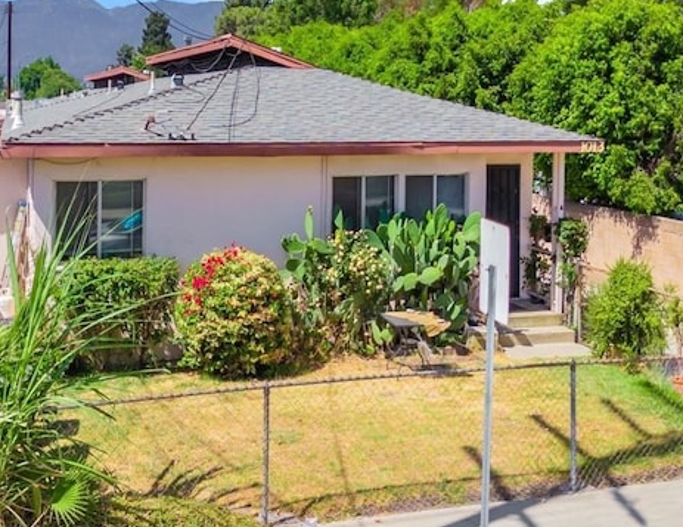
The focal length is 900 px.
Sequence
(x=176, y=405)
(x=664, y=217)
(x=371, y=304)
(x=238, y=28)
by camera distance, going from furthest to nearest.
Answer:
(x=238, y=28) > (x=664, y=217) > (x=371, y=304) > (x=176, y=405)

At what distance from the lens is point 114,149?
11.4 metres

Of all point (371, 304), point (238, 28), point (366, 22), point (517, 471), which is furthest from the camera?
point (238, 28)

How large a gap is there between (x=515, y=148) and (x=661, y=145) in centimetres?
362

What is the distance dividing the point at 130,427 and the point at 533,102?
12.0m

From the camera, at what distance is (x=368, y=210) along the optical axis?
13364mm

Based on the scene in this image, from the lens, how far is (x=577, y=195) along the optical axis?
16.5 m

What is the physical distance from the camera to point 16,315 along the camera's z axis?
21.4 ft

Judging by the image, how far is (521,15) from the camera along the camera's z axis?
22.4m

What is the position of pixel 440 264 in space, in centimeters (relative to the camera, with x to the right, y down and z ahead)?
(134, 2, 1224)

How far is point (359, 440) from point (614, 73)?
918 centimetres

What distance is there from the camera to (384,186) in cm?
1345

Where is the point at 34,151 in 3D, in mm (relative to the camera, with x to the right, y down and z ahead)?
(-3736, -1368, 11024)

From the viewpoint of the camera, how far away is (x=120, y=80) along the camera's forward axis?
2948 centimetres

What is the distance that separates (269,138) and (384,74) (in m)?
13.6

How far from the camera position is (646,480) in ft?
26.4

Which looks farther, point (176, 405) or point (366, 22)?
point (366, 22)

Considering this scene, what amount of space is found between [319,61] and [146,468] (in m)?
27.1

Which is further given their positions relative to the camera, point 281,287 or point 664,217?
point 664,217

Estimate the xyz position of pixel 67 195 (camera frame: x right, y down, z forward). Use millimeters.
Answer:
(-3581, -888, 11830)

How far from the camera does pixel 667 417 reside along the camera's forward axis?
961cm

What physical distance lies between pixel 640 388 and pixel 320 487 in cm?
477
